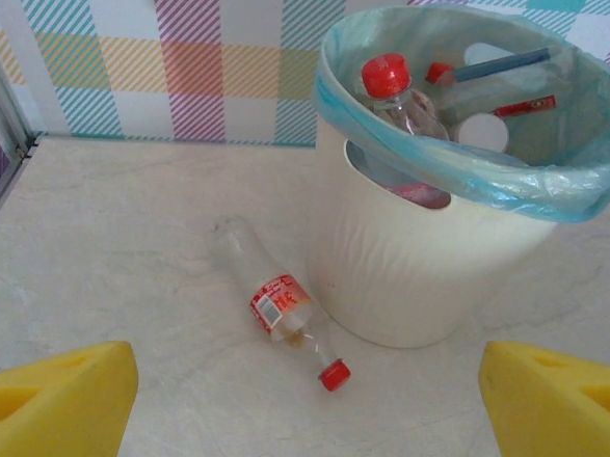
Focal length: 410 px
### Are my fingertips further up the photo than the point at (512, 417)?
yes

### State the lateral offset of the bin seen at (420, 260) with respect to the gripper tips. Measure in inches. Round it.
right: 4

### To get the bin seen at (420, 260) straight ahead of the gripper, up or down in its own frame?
down

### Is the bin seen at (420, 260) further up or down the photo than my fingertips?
up

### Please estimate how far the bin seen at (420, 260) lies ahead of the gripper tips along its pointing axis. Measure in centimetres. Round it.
22

